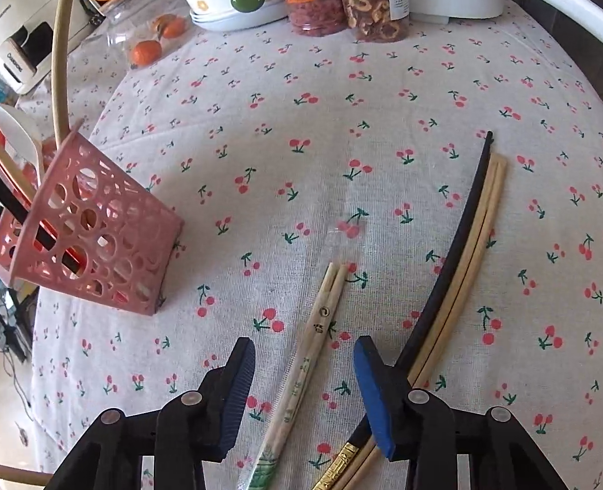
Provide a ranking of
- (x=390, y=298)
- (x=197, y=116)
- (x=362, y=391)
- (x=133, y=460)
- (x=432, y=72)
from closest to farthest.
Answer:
(x=133, y=460), (x=362, y=391), (x=390, y=298), (x=432, y=72), (x=197, y=116)

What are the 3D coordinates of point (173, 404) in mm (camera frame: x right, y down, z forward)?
(-39, 47, 69)

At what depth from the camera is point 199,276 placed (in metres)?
0.157

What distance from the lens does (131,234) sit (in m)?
0.134

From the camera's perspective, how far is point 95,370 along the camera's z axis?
15.2 cm

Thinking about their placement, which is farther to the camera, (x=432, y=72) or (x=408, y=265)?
(x=432, y=72)

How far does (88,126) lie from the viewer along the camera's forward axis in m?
0.432

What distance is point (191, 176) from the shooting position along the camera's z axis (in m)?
0.186

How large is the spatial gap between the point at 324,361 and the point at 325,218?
0.240ft

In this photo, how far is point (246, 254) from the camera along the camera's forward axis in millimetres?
154

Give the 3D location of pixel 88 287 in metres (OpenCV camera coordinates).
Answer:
(-0.104, 0.018, 0.108)

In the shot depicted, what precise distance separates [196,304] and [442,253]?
135 millimetres

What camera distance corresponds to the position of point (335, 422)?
0.365ft

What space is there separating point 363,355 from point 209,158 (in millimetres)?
162

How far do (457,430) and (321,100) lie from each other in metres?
0.202

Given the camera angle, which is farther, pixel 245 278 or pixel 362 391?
pixel 245 278

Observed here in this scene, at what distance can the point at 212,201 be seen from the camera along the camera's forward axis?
0.174m

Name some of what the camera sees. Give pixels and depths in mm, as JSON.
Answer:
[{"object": "worktop", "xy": [350, 109], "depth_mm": 175}]
